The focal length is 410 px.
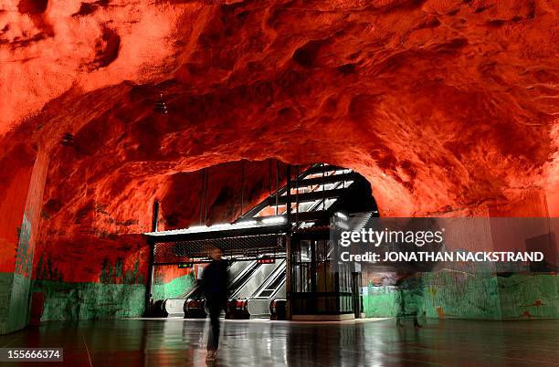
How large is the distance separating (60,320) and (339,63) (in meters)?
11.3

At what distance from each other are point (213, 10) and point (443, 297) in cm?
980

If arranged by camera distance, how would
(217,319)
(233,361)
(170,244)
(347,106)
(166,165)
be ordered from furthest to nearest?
1. (170,244)
2. (166,165)
3. (347,106)
4. (217,319)
5. (233,361)

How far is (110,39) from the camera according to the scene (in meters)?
5.66

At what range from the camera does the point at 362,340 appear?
588cm

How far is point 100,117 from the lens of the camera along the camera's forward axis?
985 cm

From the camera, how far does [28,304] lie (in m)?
9.73

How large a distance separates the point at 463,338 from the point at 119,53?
6.37 meters

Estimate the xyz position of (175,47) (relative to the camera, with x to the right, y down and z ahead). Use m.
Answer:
(-1.46, -1.91, 5.83)

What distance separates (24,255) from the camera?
25.2 feet

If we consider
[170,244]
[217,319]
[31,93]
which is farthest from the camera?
[170,244]

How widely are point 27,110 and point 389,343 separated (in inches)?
234

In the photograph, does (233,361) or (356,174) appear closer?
(233,361)

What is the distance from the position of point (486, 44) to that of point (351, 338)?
210 inches

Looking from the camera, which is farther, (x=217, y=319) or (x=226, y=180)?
(x=226, y=180)

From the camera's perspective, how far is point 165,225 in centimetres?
1777

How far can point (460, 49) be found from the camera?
757cm

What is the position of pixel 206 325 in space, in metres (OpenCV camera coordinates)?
(-1.80, 3.53, 10.27)

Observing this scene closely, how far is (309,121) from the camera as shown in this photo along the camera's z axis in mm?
10633

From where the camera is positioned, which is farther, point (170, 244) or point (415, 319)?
point (170, 244)

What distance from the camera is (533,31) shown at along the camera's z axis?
20.8 ft

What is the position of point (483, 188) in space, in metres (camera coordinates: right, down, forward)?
(5.33, 0.13, 10.80)

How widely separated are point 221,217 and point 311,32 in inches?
555
